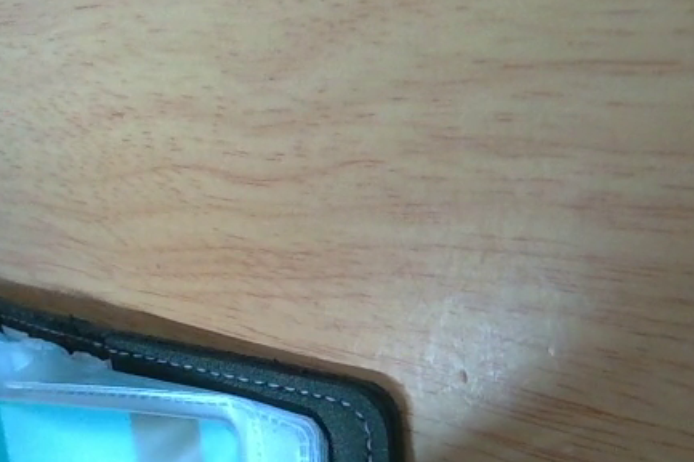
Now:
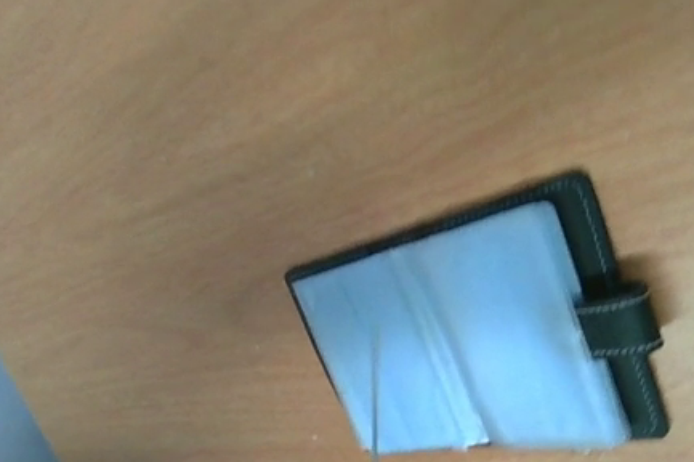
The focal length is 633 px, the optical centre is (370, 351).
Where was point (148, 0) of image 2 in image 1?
out of view
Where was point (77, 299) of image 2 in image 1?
out of view
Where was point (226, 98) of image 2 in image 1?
out of view
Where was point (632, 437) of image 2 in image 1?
out of view
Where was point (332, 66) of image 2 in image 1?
out of view
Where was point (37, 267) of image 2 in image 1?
out of view
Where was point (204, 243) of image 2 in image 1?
out of view
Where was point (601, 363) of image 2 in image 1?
out of view
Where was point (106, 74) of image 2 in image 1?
out of view
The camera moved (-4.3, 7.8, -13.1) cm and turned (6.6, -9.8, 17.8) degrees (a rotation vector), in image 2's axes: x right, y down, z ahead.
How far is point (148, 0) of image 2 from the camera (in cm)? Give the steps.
Same point in image 1: out of view, so can't triangulate
Estimated depth ≈ 28.7 cm
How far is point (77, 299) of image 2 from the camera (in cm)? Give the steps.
Same point in image 1: out of view, so can't triangulate
Estimated depth ≈ 44.8 cm
